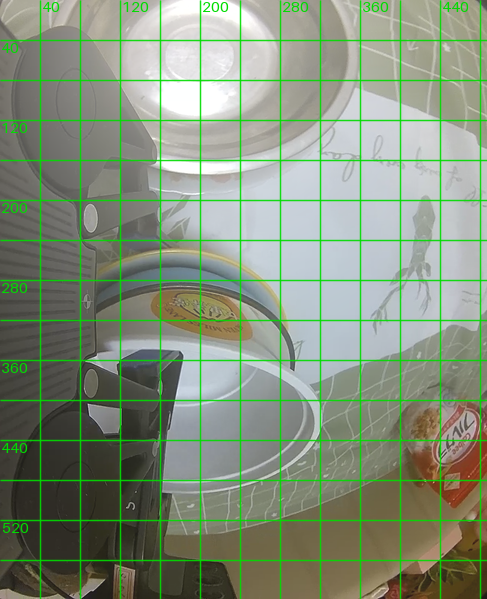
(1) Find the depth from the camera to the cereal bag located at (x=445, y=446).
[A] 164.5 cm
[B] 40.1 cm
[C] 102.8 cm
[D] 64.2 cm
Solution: [B]
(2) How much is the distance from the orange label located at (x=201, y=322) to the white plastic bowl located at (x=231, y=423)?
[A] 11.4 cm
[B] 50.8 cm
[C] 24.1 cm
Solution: [A]
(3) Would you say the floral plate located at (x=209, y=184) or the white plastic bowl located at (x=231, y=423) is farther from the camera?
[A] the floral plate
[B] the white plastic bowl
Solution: [B]
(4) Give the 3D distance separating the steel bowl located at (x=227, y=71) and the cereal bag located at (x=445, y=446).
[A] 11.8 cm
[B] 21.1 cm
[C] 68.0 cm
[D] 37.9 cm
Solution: [C]
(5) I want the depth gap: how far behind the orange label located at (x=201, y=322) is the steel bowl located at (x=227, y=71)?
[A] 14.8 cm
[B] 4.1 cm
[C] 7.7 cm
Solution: [B]
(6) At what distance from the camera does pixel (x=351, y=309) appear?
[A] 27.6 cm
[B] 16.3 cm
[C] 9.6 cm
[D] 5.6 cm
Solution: [A]
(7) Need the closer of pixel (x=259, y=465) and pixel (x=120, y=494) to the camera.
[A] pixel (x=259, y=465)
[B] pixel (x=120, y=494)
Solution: [B]
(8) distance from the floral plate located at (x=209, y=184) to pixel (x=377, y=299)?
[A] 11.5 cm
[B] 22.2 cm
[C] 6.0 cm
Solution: [B]
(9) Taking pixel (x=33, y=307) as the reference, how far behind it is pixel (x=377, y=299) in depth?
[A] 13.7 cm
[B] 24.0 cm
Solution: [B]
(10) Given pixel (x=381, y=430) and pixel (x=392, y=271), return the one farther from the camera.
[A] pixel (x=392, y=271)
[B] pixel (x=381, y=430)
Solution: [B]
